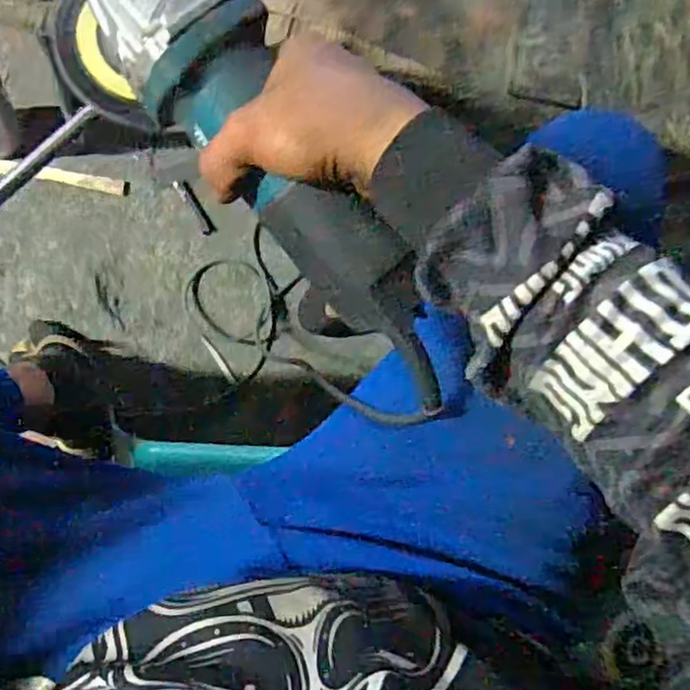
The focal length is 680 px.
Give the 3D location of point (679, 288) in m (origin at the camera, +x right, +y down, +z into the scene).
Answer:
(0.122, -0.021, 0.283)

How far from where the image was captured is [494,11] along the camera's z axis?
0.581 meters

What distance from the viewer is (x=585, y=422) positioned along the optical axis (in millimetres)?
288

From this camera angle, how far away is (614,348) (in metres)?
0.277

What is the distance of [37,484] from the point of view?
370mm

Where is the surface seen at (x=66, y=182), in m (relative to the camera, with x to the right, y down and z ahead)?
(-0.354, -0.204, 0.813)

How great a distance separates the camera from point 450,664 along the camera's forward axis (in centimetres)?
28.7

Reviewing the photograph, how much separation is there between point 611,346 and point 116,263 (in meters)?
0.706

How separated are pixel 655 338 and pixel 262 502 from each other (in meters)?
0.263

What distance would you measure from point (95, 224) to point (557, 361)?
0.699m

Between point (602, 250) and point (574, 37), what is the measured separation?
1.275ft

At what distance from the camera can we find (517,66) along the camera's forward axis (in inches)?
22.85

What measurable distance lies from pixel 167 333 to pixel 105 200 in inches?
7.40

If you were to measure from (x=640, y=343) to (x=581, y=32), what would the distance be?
42.2cm

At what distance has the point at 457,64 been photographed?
567mm

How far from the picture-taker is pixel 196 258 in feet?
2.855

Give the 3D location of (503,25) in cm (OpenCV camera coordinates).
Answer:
(11.9, -25.5, 58.3)

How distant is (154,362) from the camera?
855 millimetres
